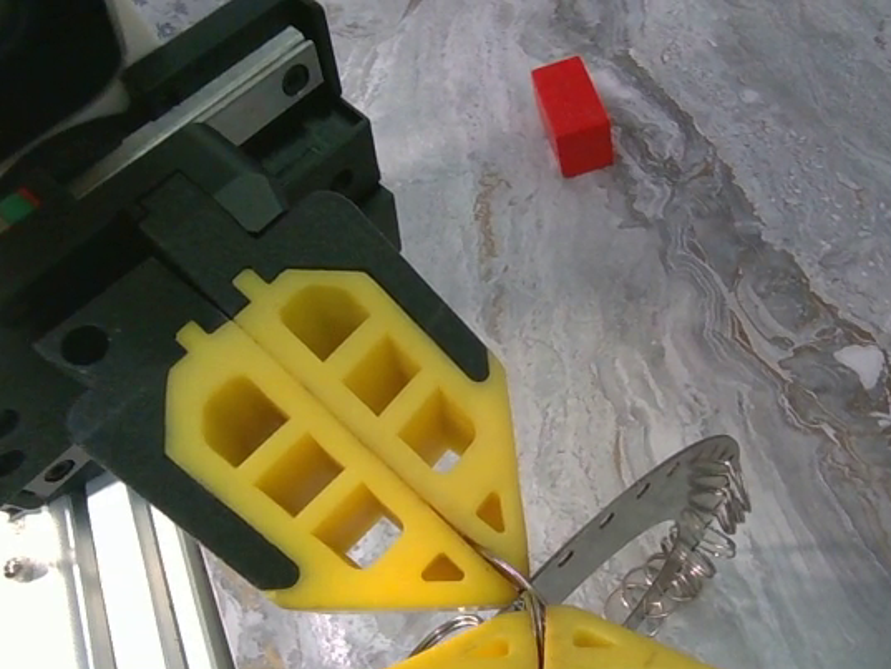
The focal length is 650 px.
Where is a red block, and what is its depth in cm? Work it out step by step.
Position in the image: (569, 103)
Edge pixels: (557, 62), (591, 169)
Apparent size = sqrt((591 - 557)**2 + (169 - 62)**2) = 112 px
Actual size ~ 6.4 cm
Depth = focal length * actual size / apparent size = 650 * 6.4 / 112 = 37.1 cm
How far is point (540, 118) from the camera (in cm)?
38.6
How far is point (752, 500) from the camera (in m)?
0.258
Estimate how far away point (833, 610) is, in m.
0.234
